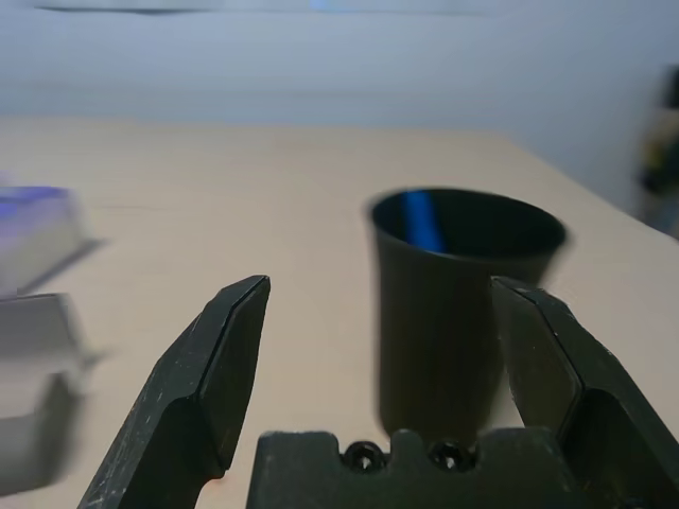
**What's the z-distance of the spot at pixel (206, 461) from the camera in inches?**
Depth: 3.3 inches.

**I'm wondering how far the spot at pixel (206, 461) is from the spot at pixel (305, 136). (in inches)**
Approximately 36.4 inches.

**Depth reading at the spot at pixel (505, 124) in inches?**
About 54.1 inches from the camera.

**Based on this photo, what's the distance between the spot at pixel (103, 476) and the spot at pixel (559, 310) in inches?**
Best guess: 3.8 inches.

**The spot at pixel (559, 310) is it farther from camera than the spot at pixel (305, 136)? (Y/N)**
N

